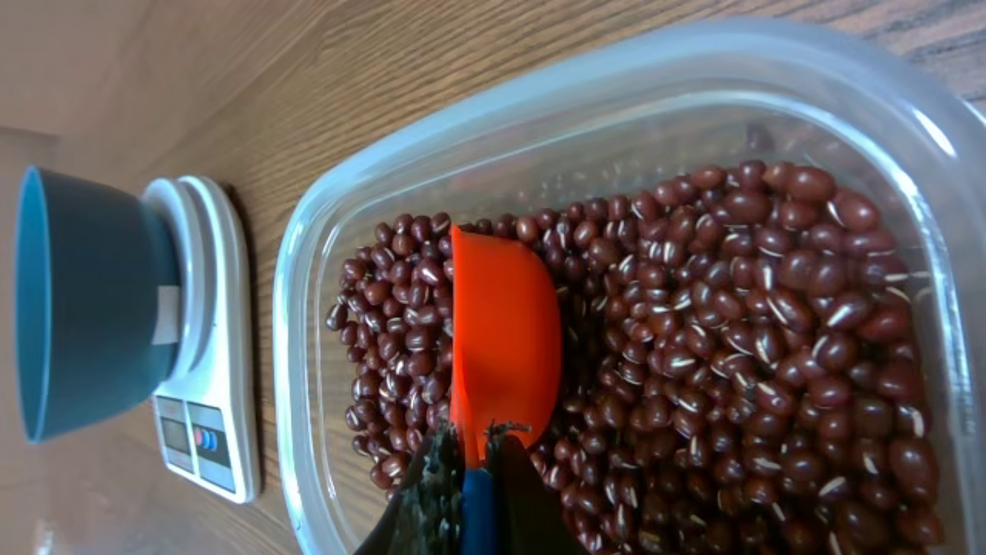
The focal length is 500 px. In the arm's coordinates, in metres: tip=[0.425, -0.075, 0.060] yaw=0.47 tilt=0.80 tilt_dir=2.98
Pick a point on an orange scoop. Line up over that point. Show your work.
Orange scoop: at (504, 318)
Spot straight below the gripper: (591, 415)
Gap right in the image ≈ -0.011 m
Gap up in the image ≈ 0.026 m
Image right, in the arm's axes = (cos(yaw), sin(yaw)) = (cos(0.47), sin(0.47)) = (0.892, 0.453)
Image up, in the arm's axes = (-sin(yaw), cos(yaw)) = (-0.453, 0.892)
Move = gap right × image right + gap up × image up = -0.011 × (0.892, 0.453) + 0.026 × (-0.453, 0.892) = (-0.022, 0.018) m
Target = tip + move = (0.425, -0.075) + (-0.022, 0.018) = (0.403, -0.057) m
Length of the move = √((-0.022)² + 0.018²) = 0.028 m
Already lined up (within 0.02 m)? 0.028 ≥ 0.02, so no
